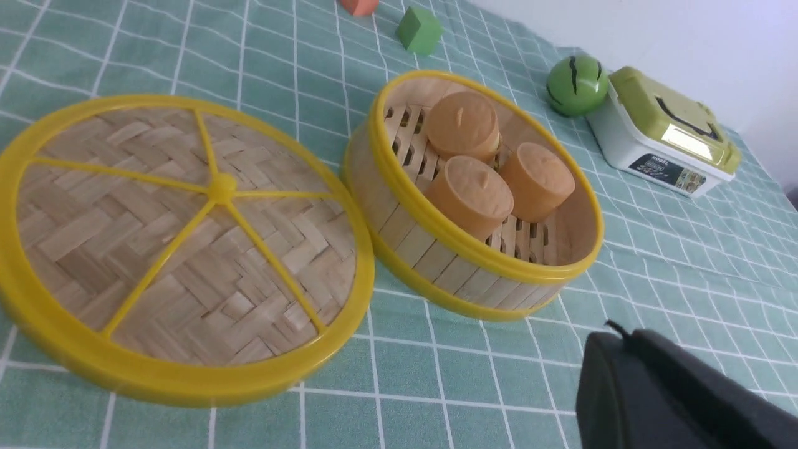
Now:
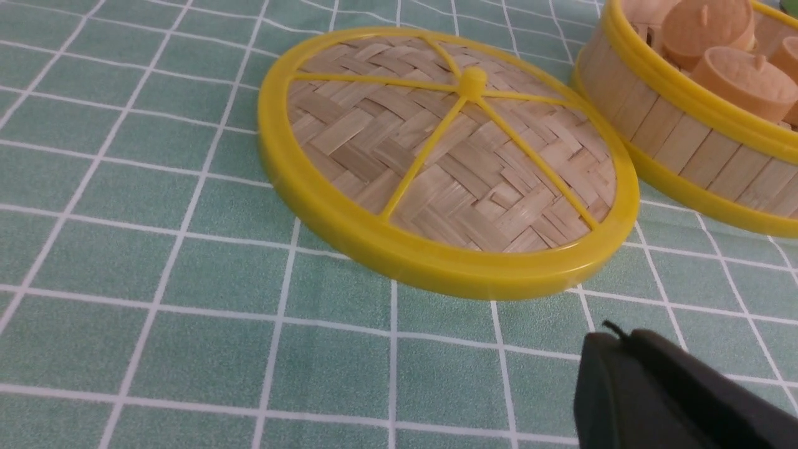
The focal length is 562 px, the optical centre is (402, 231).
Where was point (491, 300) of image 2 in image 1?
[212, 407]
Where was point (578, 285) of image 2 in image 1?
[301, 384]
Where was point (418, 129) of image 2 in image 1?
[158, 234]
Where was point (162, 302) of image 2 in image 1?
out of view
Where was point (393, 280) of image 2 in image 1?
[112, 393]
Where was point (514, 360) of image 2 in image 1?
out of view
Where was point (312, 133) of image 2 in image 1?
[40, 235]
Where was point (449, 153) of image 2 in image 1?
[187, 261]
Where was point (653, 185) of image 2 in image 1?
[393, 273]
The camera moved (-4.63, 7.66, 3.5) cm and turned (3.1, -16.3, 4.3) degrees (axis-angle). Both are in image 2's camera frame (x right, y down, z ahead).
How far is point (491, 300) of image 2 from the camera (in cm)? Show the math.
Match in image 1: (212, 407)
Lens distortion: small
Without the rotation = (212, 407) rotated by (-3.1, 16.3, -4.3) degrees = (391, 439)
Disparity in y = 439 − 300 = 139 px
Pixels from centre = 439 − 231 = 208 px
Depth = (focal length × move down − pixels from centre × move ahead) ÷ disparity = (562 × 7.66 − 208 × 3.5) ÷ 139 = (4304.92 − 728) ÷ 139 = 3576.92 ÷ 139 = 25.7 cm
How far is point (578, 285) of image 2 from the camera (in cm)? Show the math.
Match in image 1: (301, 384)
Lens distortion: small
Without the rotation = (301, 384) rotated by (-3.1, 16.3, -4.3) degrees = (475, 417)
Disparity in y = 417 − 285 = 132 px
Pixels from centre = 417 − 231 = 186 px
Depth = (focal length × move down − pixels from centre × move ahead) ÷ disparity = (562 × 7.66 − 186 × 3.5) ÷ 132 = (4304.92 − 651) ÷ 132 = 3653.92 ÷ 132 = 27.7 cm
